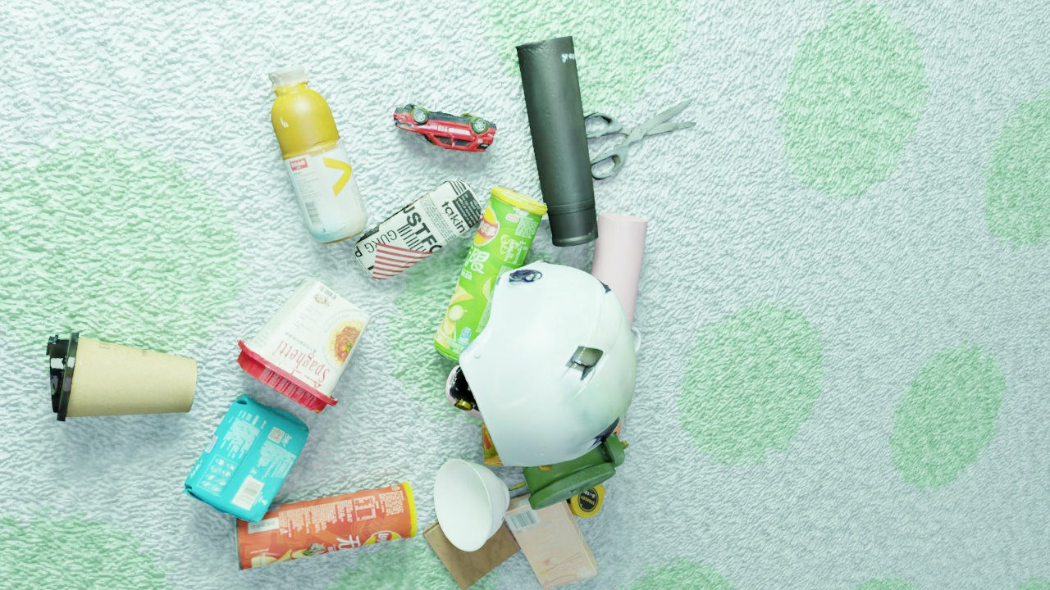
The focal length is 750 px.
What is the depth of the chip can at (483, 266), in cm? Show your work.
Edges: (519, 193), (455, 361)
Real size across the line of sight ≈ 21.9 cm
Size in the image = sqrt((519 - 455)^2 + (361 - 193)^2) = 180 px
Depth = focal length * real size / size in the image = 750 * 21.9 / 180 = 91.2 cm
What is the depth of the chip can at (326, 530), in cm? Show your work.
Edges: (238, 541), (415, 508)
Real size across the line of sight ≈ 22.4 cm
Size in the image = sqrt((415 - 238)^2 + (541 - 508)^2) = 180 px
Depth = focal length * real size / size in the image = 750 * 22.4 / 180 = 93.3 cm
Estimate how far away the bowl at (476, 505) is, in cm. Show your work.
Edges: (471, 462), (471, 551)
Real size across the line of sight ≈ 11.8 cm
Size in the image = 551 - 462 = 89 px
Depth = focal length * real size / size in the image = 750 * 11.8 / 89 = 99.4 cm
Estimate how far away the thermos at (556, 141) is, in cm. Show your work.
Edges: (544, 41), (577, 245)
Real size across the line of sight ≈ 25.3 cm
Size in the image = sqrt((577 - 544)^2 + (245 - 41)^2) = 207 px
Depth = focal length * real size / size in the image = 750 * 25.3 / 207 = 91.7 cm
